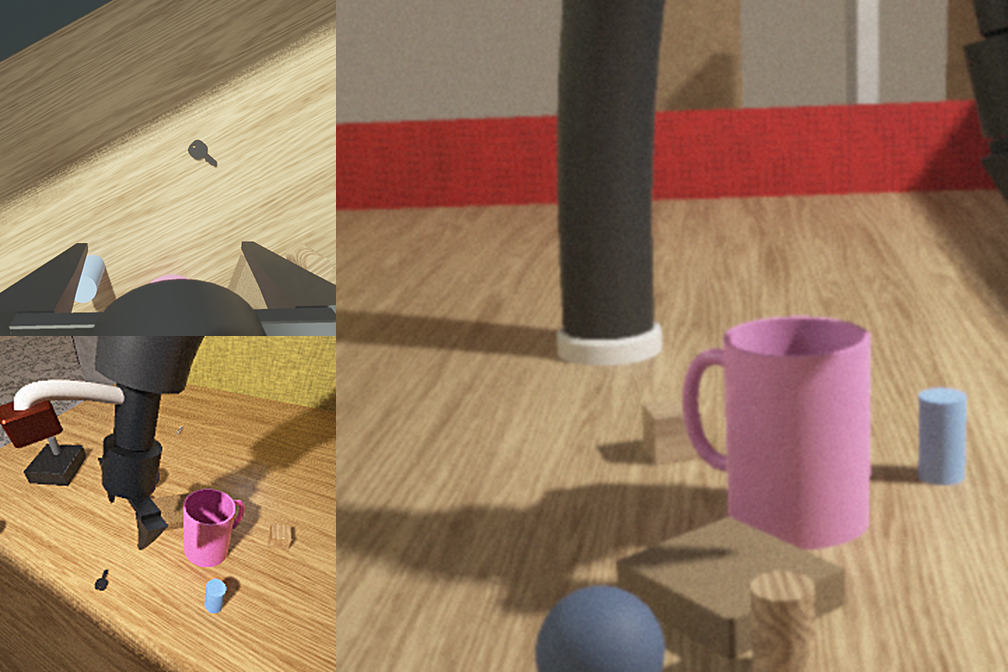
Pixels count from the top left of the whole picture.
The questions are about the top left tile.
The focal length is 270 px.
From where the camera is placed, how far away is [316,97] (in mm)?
328

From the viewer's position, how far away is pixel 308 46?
12.71 inches

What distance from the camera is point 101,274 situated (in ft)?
0.988

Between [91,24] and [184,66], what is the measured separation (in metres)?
0.118

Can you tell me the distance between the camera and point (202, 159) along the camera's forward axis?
32.3 cm

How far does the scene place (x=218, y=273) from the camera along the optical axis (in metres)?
0.335

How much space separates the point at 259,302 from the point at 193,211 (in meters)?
0.130

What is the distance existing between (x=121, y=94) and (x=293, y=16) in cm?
22.1

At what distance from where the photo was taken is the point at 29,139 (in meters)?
0.306

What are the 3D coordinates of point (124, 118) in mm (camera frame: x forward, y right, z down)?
(313, -51, -59)

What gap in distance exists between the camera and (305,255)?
30.5 centimetres

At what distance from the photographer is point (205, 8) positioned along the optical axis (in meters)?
0.311

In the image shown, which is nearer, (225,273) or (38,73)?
(38,73)

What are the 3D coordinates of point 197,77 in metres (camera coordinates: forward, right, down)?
(0.316, 0.035, -0.107)

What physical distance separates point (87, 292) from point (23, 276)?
0.106 meters

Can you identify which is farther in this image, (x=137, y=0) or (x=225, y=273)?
(x=225, y=273)
